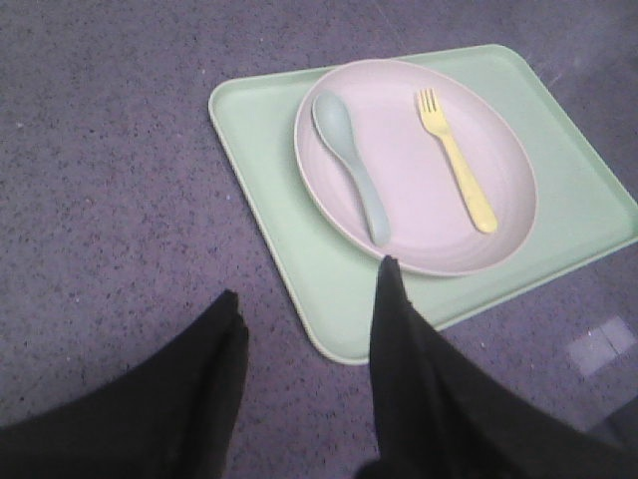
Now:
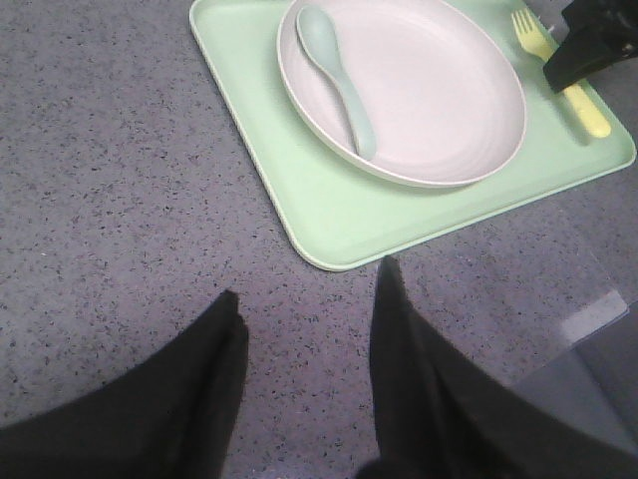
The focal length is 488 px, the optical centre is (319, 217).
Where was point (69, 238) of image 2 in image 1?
[95, 342]
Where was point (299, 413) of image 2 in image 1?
out of view
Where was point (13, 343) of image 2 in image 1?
hidden
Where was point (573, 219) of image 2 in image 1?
[585, 296]
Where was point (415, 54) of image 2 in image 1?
[425, 130]
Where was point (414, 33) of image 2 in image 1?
[424, 109]
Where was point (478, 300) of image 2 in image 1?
hidden
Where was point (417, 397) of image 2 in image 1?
on the gripper
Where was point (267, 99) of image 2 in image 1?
[284, 185]
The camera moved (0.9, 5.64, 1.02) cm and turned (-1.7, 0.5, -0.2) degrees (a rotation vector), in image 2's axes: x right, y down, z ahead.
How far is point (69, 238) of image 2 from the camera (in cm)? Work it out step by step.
Match in image 1: (95, 342)
Lens distortion: small
Corrected for the turn = (95, 342) rotated by (1.7, -0.5, 0.2) degrees = (91, 326)
Parallax in y = 326 - 238 = 88 px
Pixels from centre = 326 - 217 = 109 px
Depth = (focal length × move down - pixels from centre × move ahead) / parallax = (488 × 5.64 - 109 × 1.02) / 88 = (2752.32 - 111.18) / 88 = 2641.14 / 88 = 30.0 cm
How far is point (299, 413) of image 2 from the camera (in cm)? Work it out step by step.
Match in image 1: out of view, so can't triangulate
Estimated depth ≈ 29.0 cm
